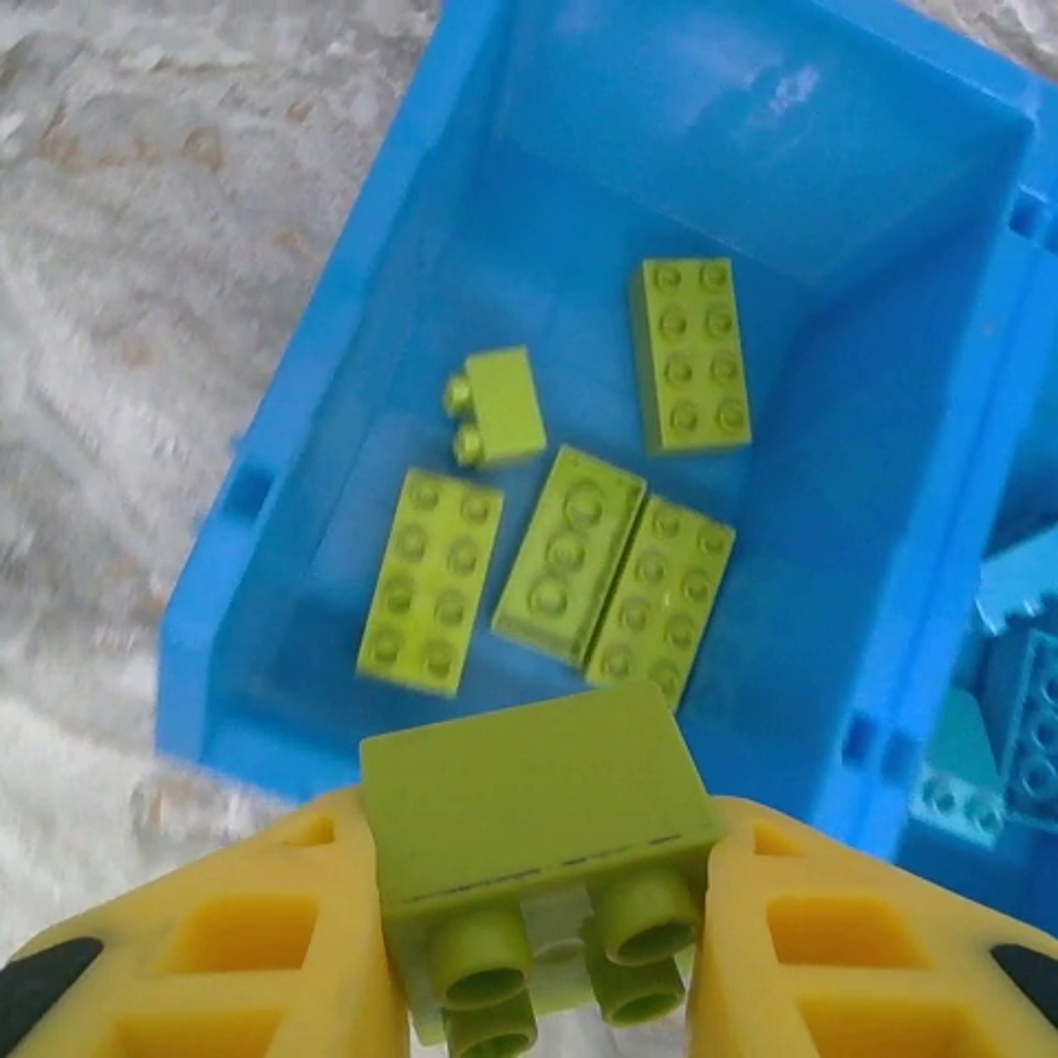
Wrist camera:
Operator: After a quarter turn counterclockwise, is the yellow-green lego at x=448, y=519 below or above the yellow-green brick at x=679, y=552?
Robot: below
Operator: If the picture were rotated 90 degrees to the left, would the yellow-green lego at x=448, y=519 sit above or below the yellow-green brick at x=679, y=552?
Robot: below
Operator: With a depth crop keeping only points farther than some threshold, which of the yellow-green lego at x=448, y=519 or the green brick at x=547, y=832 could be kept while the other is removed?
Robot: the yellow-green lego
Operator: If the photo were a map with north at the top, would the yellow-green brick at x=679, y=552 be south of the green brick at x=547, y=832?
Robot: no
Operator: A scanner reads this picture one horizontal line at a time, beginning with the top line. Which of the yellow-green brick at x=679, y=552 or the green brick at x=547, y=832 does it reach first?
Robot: the yellow-green brick
